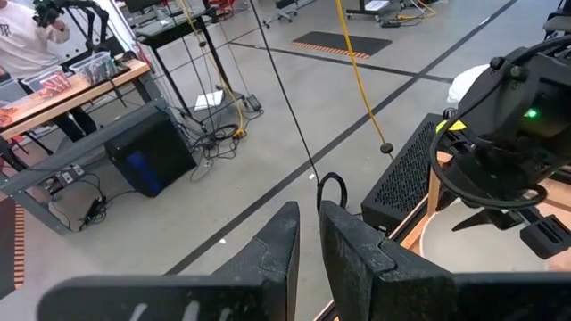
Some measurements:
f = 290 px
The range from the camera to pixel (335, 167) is 196.6 centimeters.
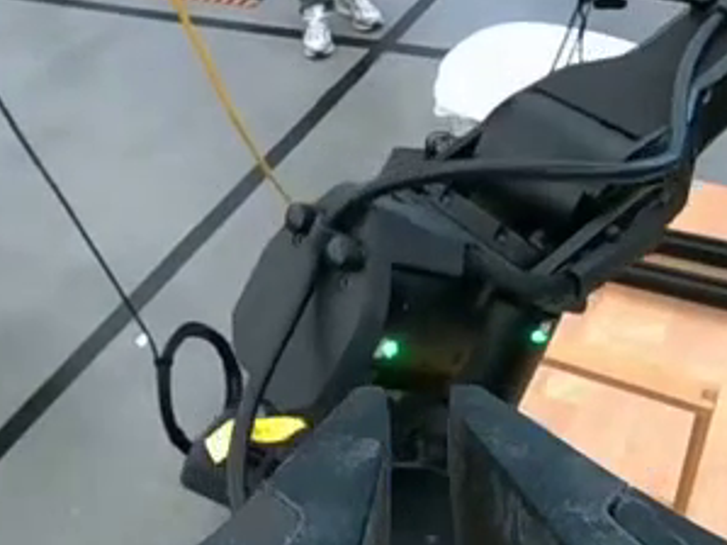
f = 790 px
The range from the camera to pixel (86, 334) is 200.9 centimeters.
